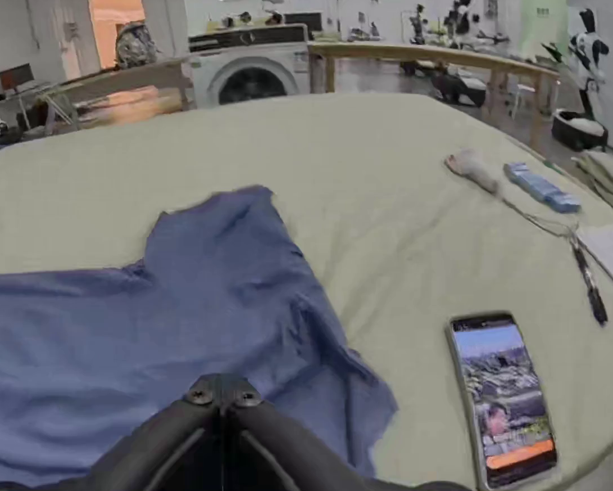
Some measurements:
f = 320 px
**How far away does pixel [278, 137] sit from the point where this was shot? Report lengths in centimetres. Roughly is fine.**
68

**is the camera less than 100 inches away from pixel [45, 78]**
No.

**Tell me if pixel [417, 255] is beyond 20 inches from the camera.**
No.

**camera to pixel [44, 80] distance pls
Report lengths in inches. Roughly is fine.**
162

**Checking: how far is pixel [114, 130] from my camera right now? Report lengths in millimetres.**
876

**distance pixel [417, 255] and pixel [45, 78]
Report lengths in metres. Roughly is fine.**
7.04

